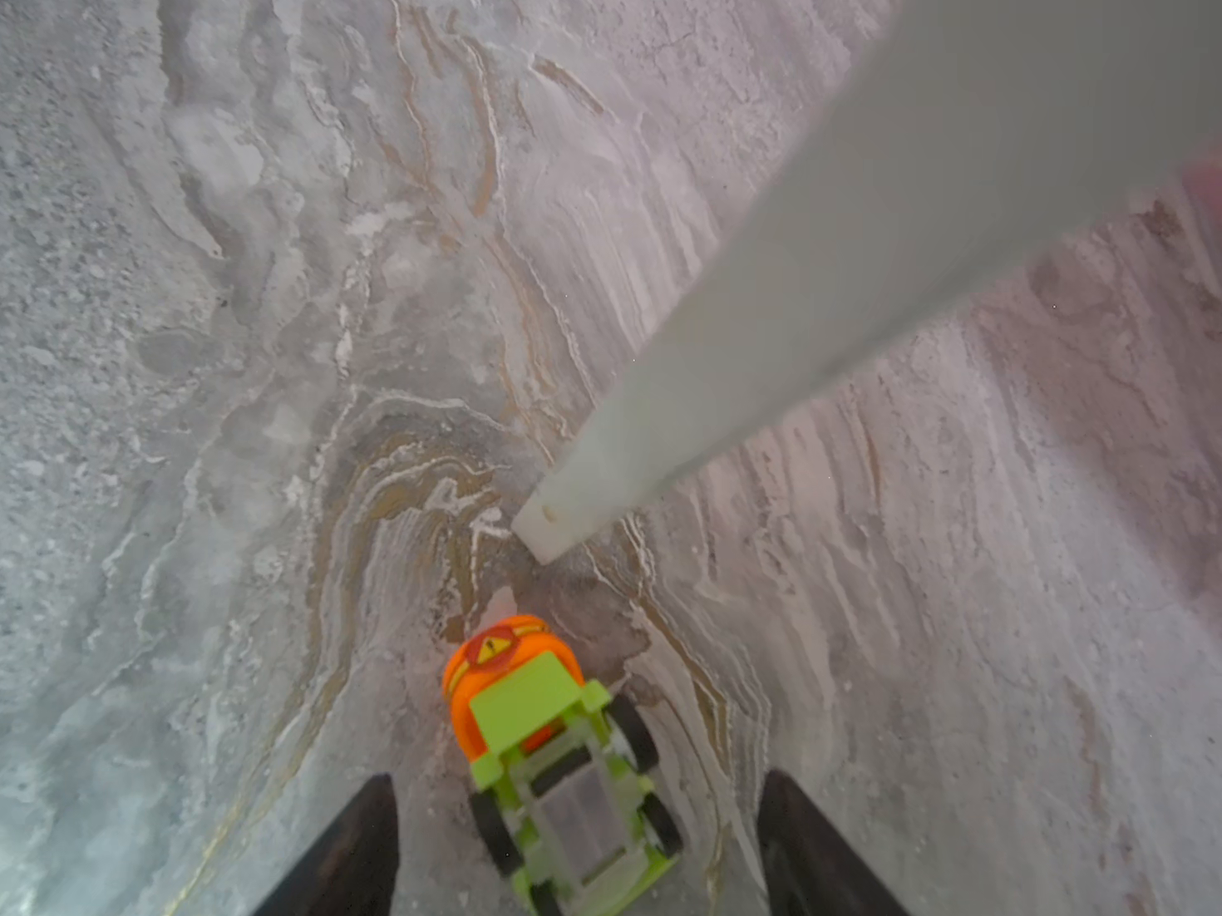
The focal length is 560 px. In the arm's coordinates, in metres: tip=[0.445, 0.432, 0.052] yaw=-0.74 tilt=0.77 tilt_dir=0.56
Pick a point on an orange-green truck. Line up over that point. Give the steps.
Orange-green truck: pixel (555, 779)
Where the gripper would land: (574, 809)
Gap right in the picture ≈ -0.003 m
Gap up in the picture ≈ 0.005 m
Picture right, in the arm's axes = (cos(yaw), sin(yaw)) = (cos(-0.74), sin(-0.74)) = (0.738, -0.674)
Picture up, in the arm's axes = (-sin(yaw), cos(yaw)) = (0.674, 0.738)
Move = gap right · picture right + gap up · picture up = -0.003 · (0.738, -0.674) + 0.005 · (0.674, 0.738) = (0.001, 0.006) m
Target = tip + move = (0.445, 0.432) + (0.001, 0.006) = (0.446, 0.438) m
Length of the move = √(0.001² + 0.006²) = 0.006 m
Lined up before moving (within 0.02 m)? 0.006 < 0.02, so yes
